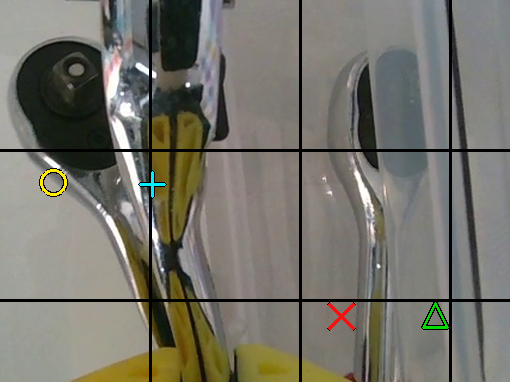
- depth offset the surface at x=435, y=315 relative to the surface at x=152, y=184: 6.1 in
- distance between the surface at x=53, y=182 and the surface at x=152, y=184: 4.9 in
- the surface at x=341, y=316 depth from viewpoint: 8.2 in
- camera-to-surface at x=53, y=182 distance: 6.8 in
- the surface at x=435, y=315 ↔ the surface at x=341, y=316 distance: 1.8 in
